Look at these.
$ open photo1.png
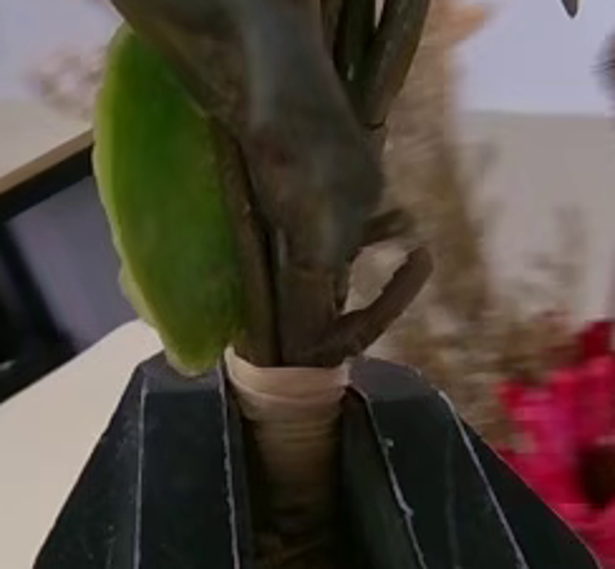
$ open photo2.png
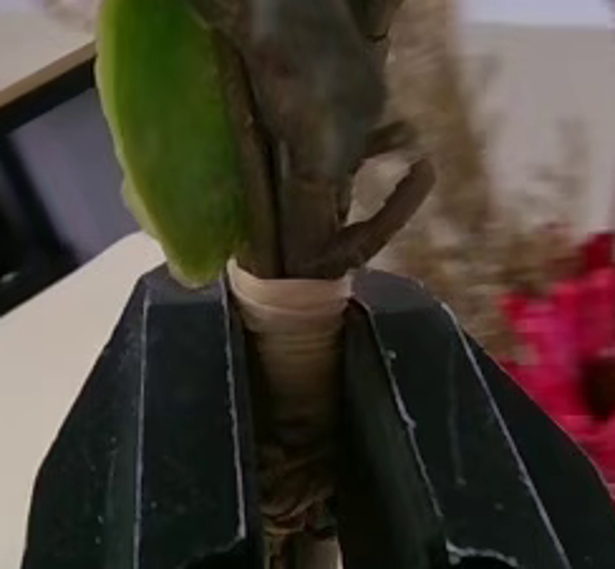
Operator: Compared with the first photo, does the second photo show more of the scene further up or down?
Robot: Down.
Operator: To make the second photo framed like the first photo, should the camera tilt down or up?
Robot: Up.
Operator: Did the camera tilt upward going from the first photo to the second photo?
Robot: No.
